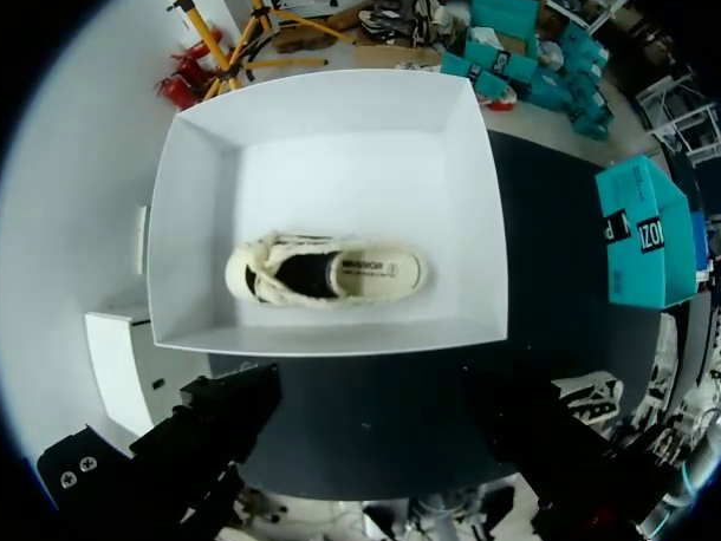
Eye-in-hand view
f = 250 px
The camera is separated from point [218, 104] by 228 mm.
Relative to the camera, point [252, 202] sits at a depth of 350 mm.
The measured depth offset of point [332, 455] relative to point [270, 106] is 74 mm.
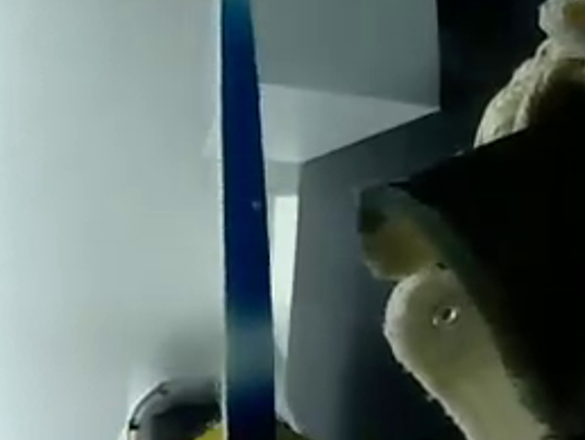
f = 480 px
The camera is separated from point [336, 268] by 511 mm.
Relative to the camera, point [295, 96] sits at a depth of 310 mm.
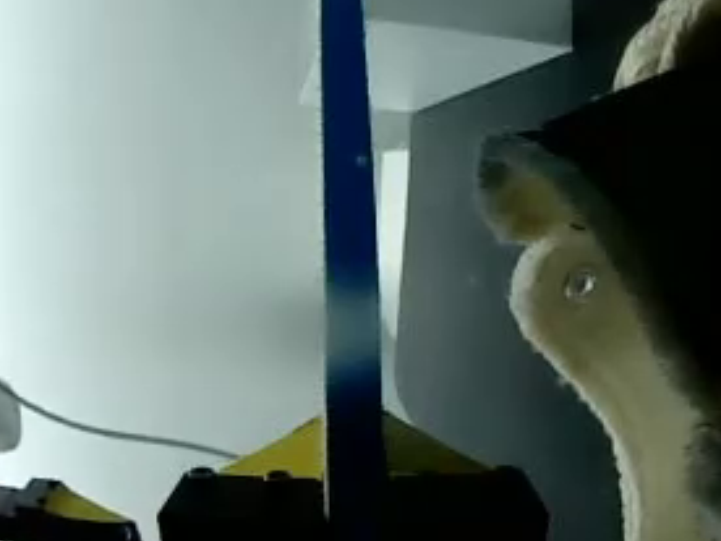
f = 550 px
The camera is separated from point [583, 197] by 76 mm.
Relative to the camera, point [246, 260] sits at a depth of 1494 mm.
